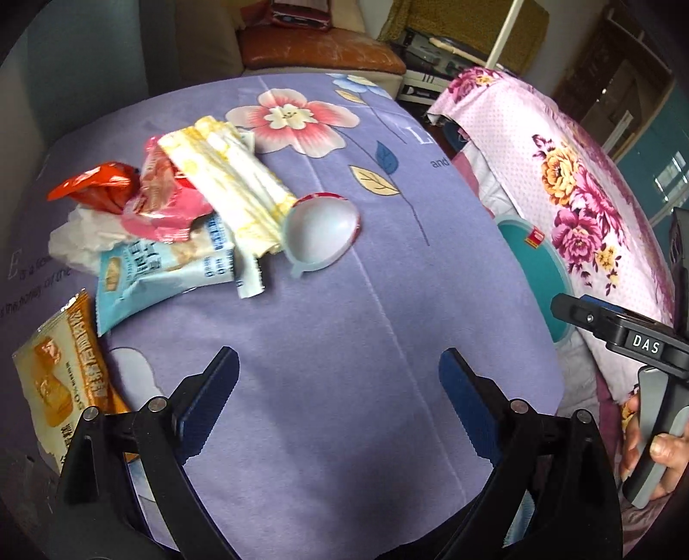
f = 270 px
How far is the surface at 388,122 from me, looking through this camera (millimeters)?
Approx. 313 mm.
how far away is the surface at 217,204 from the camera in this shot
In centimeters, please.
Approx. 15.6 cm.
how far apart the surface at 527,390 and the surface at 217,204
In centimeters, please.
Approx. 30.2 cm.
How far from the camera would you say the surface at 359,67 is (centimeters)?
Approx. 73.2 cm.
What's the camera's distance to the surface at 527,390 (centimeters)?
Approx. 18.6 cm.
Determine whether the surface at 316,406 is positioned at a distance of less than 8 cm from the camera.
Nope.
